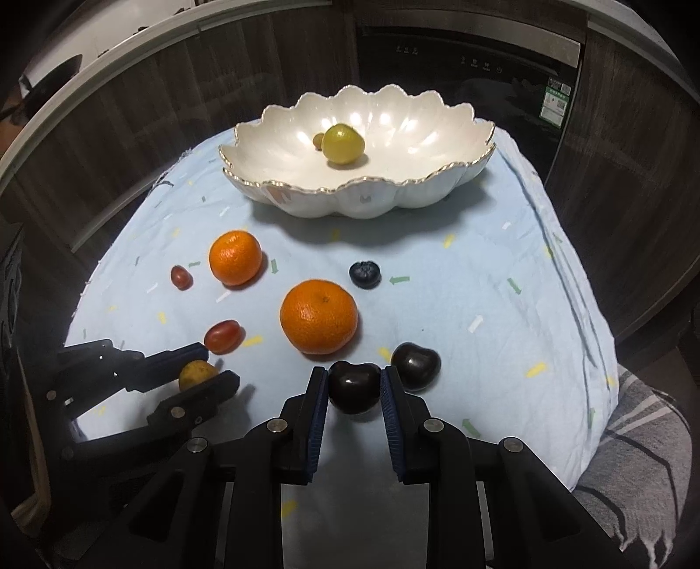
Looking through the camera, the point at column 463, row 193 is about 243 mm away.
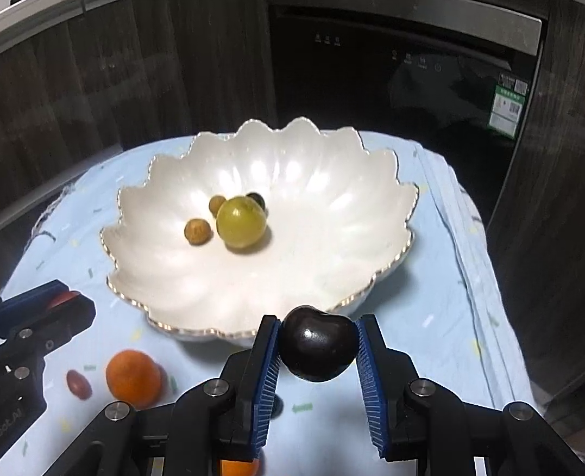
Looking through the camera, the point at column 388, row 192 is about 299 mm away.
